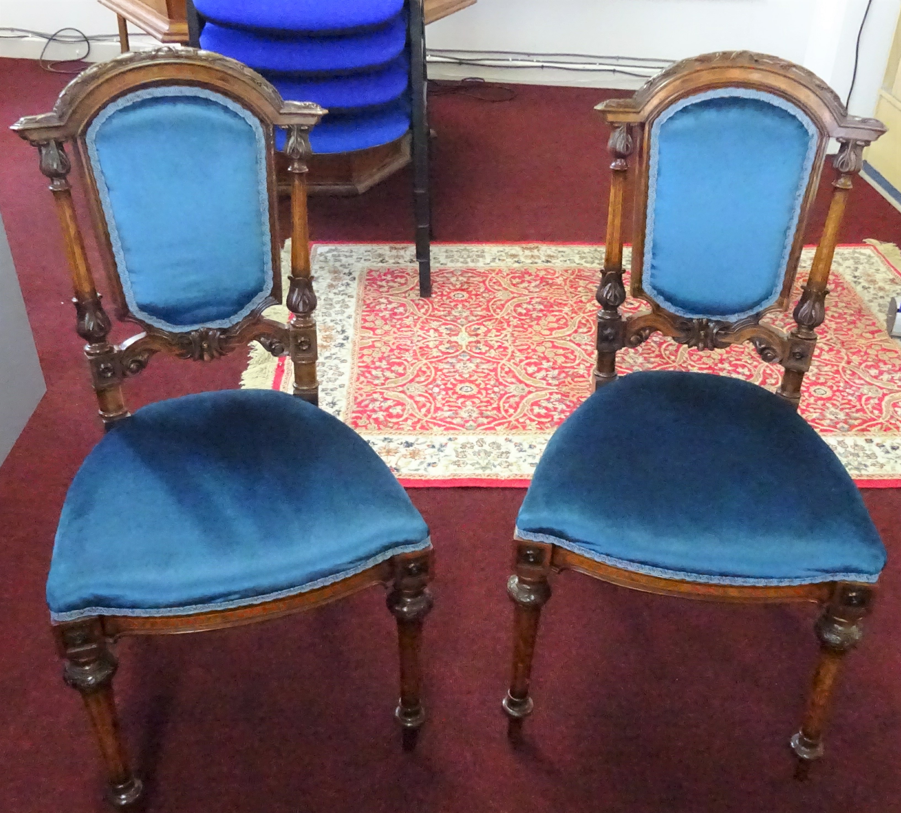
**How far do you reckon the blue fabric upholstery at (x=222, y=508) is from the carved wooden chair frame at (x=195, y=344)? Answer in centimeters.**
About 26.0 cm apart.

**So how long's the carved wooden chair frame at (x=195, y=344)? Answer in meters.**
Somewhere around 0.888 m.

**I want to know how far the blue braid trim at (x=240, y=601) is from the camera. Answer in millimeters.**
Approximately 1478 mm.

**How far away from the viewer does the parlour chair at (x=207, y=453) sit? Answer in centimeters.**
Approximately 160.4 cm.

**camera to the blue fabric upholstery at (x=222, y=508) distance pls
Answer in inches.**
It's about 60.1 in away.

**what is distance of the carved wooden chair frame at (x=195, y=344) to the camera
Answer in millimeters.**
It's roughly 1686 mm from the lens.

